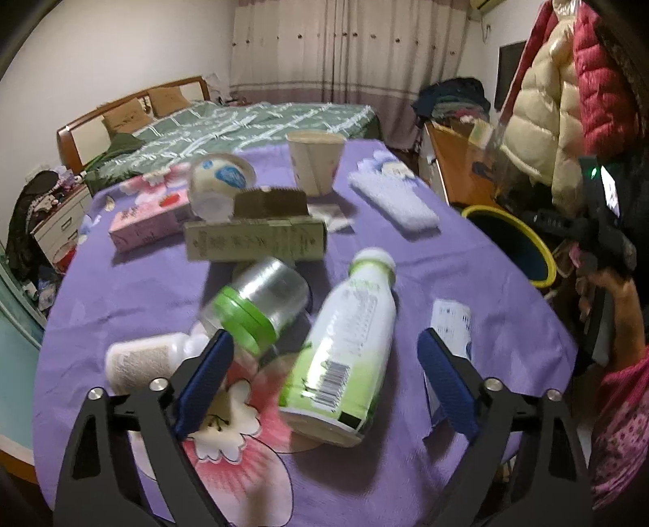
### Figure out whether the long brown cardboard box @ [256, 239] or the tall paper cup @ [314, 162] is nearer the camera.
The long brown cardboard box is the nearer one.

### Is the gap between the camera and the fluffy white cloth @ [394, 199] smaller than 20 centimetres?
Nope.

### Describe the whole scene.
A table with a purple floral cover holds bottles, small boxes, a paper cup and a fluffy white item, with two dark gripper jaws reaching in from the bottom. Behind it is a bedroom with a bed under a green patterned cover and closed curtains. Puffy jackets hang on the right, where a person's hand is holding a dark device.

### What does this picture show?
It shows a gripper in front of a purple-covered table of household items in a bedroom.

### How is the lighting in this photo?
Fairly bright indoor light

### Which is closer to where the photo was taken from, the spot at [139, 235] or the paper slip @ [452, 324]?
The nearer one is the paper slip @ [452, 324].

